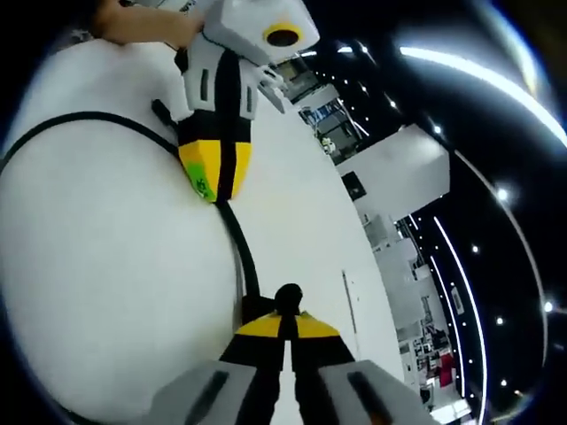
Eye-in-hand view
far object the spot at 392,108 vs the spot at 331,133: the spot at 331,133
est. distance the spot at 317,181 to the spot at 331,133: 6.0 m
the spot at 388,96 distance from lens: 2.8 m
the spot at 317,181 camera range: 0.5 m
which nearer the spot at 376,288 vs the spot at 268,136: the spot at 268,136
